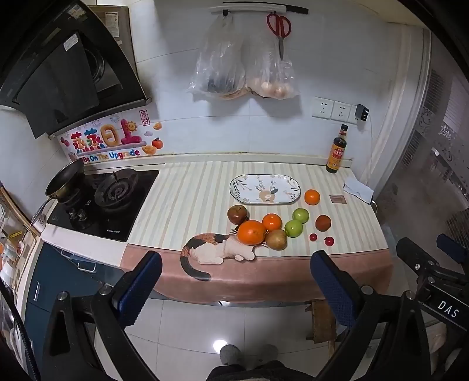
<question>how far away is the plate from the camera in this shot</question>
<answer>71cm.</answer>
<question>Need the plate's length.</question>
<answer>29cm.</answer>
